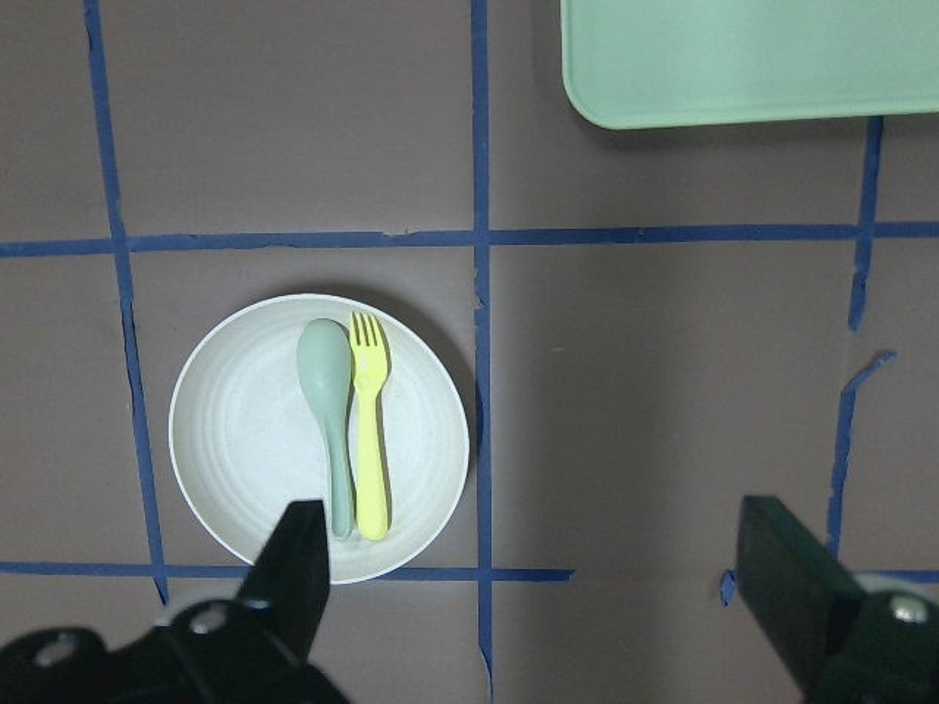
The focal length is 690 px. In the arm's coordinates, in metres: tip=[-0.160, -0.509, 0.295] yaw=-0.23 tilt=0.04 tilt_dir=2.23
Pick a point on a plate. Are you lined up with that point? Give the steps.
Plate: pixel (242, 440)
Going straight down, the gripper lands at: (522, 325)
Error right in the picture ≈ -0.193 m
Error up in the picture ≈ -0.078 m
Picture right, in the arm's axes = (cos(yaw), sin(yaw)) = (cos(-0.23), sin(-0.23)) = (0.974, -0.228)
Picture up, in the arm's axes = (-sin(yaw), cos(yaw)) = (0.228, 0.974)
Move = error right × picture right + error up × picture up = -0.193 × (0.974, -0.228) + (-0.078) × (0.228, 0.974) = (-0.206, -0.032) m
New position = tip + move = (-0.160, -0.509) + (-0.206, -0.032) = (-0.366, -0.541) m
Length of the move = √((-0.206)² + (-0.032)²) = 0.208 m
Lined up (within 0.02 m)? 0.208 ≥ 0.02, so no
